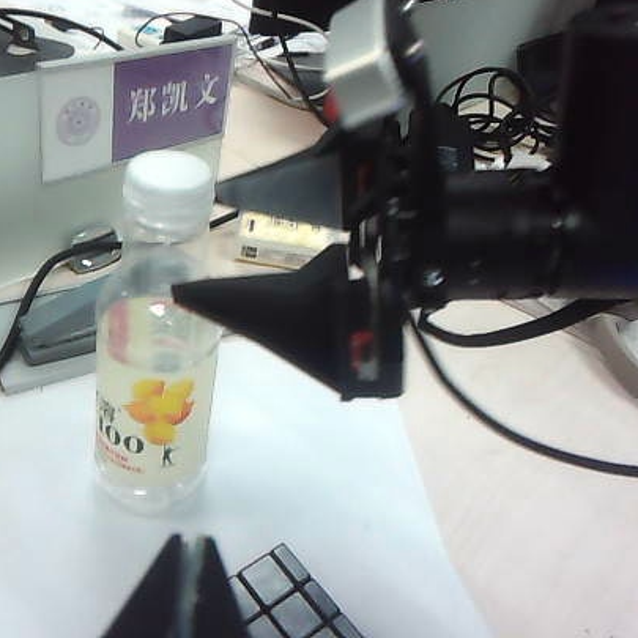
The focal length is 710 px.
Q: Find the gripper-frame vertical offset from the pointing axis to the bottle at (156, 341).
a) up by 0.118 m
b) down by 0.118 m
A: b
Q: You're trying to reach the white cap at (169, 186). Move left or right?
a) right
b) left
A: b
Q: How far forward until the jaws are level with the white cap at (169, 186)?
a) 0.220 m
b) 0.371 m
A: a
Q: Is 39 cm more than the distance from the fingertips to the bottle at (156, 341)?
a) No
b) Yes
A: b
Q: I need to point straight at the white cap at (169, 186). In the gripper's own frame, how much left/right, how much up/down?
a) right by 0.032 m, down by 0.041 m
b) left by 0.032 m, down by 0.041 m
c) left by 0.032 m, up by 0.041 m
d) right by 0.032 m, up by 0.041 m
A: b
